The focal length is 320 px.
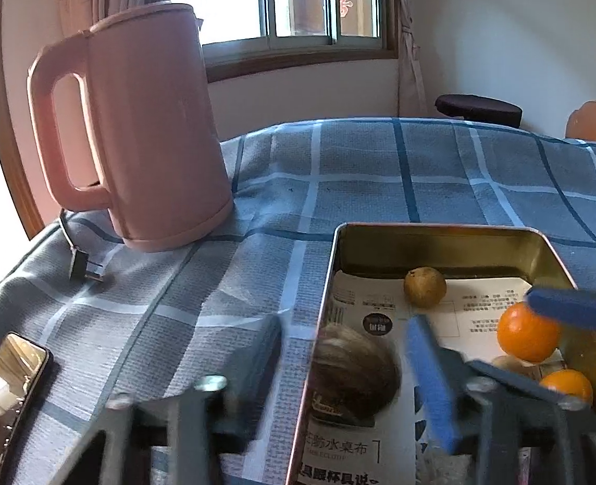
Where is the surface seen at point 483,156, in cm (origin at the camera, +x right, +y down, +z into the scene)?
(22.8, -10.8, 34.0)

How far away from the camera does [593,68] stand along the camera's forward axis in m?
1.277

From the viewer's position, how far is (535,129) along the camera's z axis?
185.2 centimetres

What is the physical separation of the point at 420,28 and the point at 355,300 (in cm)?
269.7

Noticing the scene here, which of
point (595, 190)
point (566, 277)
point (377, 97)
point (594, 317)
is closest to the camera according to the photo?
point (594, 317)

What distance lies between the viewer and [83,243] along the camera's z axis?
29.6 cm

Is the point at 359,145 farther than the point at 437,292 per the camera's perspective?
Yes

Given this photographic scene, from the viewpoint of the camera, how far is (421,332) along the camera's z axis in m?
0.097

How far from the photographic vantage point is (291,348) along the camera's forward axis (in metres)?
0.187

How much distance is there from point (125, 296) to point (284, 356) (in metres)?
0.149

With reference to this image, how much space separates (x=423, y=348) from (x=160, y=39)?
29.1 cm

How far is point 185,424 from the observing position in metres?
0.066

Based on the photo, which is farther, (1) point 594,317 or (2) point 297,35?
(2) point 297,35

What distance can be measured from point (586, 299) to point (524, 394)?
0.074m

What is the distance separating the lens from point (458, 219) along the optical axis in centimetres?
28.2

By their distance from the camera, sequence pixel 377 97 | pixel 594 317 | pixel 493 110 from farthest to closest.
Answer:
pixel 377 97 > pixel 493 110 > pixel 594 317

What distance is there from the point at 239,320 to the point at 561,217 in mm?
340

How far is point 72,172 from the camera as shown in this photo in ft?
0.881

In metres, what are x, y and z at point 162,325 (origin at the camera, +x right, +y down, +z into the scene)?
(-0.097, 0.057, 0.206)

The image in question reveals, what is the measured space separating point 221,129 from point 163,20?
1.002 metres

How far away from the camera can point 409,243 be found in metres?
0.213

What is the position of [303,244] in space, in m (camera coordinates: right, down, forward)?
(0.005, 0.002, 0.271)

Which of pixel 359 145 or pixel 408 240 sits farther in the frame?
pixel 359 145
